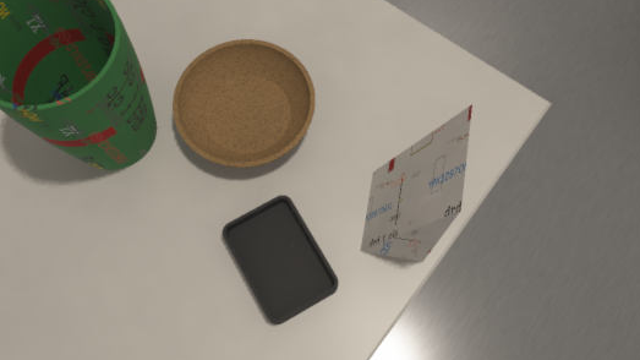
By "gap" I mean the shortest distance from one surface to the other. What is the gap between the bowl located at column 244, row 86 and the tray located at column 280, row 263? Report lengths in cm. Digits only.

2

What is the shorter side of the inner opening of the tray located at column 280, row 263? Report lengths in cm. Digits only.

4

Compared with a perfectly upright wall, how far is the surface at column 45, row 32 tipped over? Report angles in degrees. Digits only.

5

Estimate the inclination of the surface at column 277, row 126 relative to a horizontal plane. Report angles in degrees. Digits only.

0

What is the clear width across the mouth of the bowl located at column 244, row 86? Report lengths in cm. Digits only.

9

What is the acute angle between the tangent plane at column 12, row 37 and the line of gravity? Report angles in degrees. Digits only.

3

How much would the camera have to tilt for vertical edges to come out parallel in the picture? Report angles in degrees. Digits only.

70

